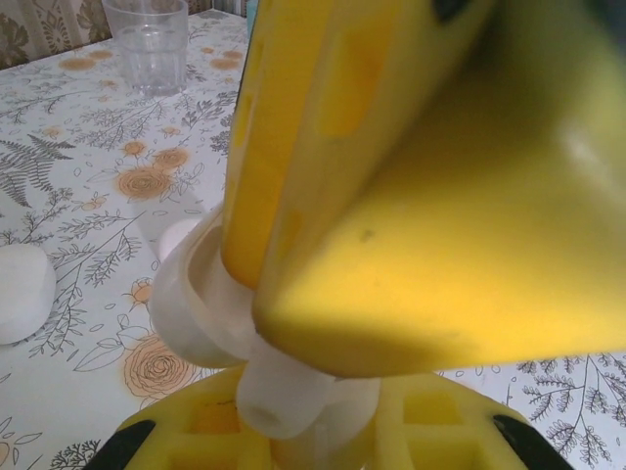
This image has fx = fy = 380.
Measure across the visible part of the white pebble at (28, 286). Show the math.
Physical span: about 5.6 cm
Endpoints: (28, 244), (28, 336)
Span in pixels = 336 - 244 = 92 px
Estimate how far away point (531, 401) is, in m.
0.23
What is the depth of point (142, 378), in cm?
20.7
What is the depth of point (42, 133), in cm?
35.8
